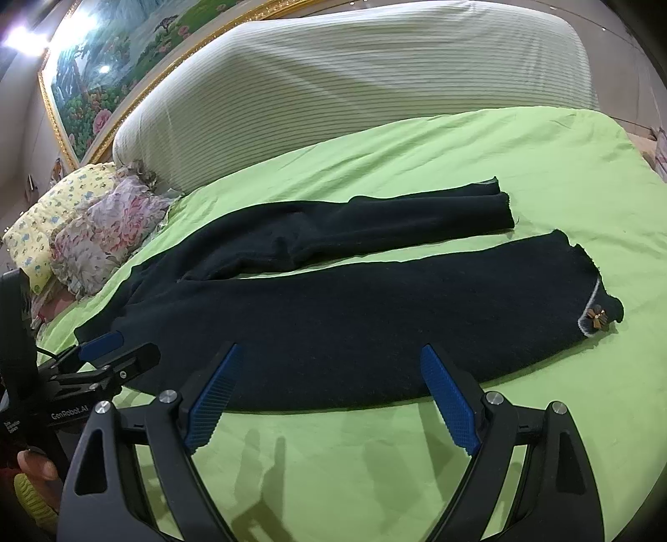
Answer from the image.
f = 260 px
- What is the depth value of the spot at <191, 283>?
- Approx. 253 millimeters.
- What is the depth value of the spot at <184, 287>?
- Approx. 254 millimeters.
- What is the depth value of the spot at <519, 129>?
- Approx. 272 millimeters.
